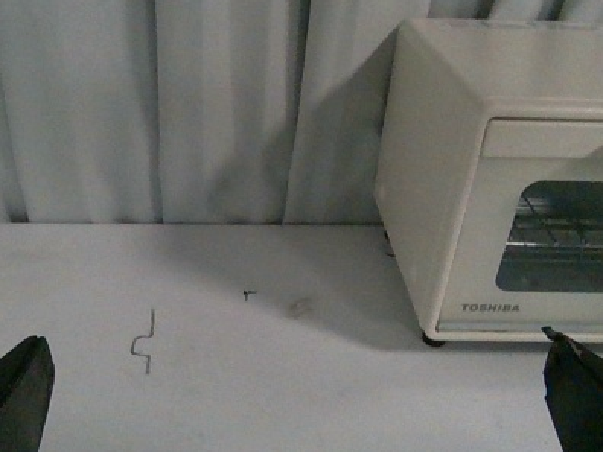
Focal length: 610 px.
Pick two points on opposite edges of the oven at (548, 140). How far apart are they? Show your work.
Real size ≈ 23.4 cm
Edges: (546, 324), (550, 23)
Size in the image = √((550 − 546)² + (324 − 23)²) = 301 px
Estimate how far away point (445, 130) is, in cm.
39.4
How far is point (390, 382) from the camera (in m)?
0.43
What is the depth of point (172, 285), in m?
0.52
